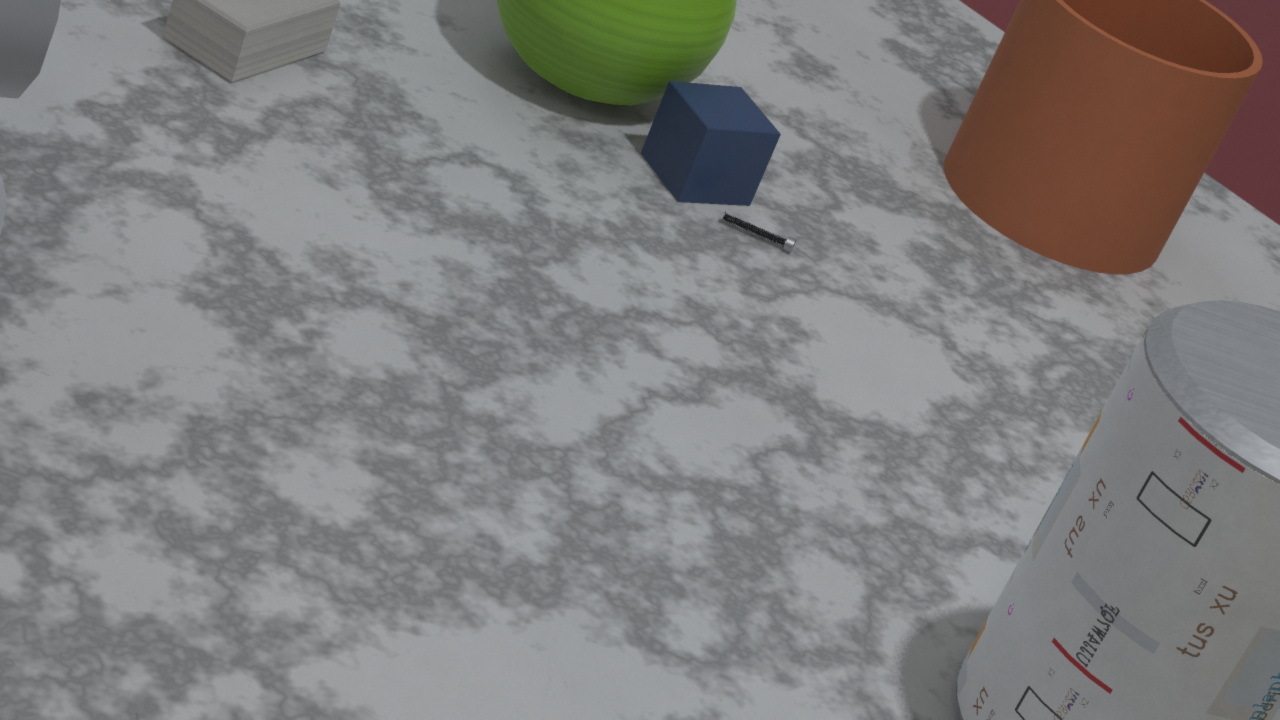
Q: Would the block located at column 710, row 143 go between two walls 3.6 inches apart? Answer yes or no.
A: Yes.
